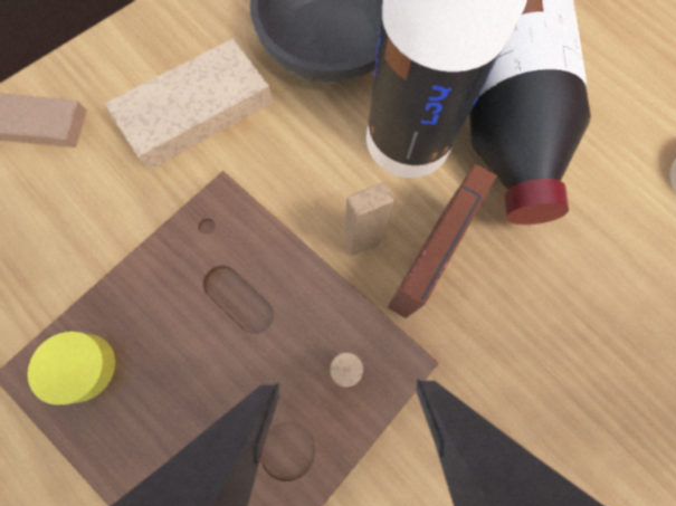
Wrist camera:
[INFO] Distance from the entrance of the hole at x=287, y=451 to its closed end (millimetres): 4
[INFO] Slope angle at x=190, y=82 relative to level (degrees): 0
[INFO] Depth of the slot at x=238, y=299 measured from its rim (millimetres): 6
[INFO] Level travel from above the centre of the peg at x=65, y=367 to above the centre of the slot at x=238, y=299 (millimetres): 83
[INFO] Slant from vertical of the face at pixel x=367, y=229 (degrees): 0
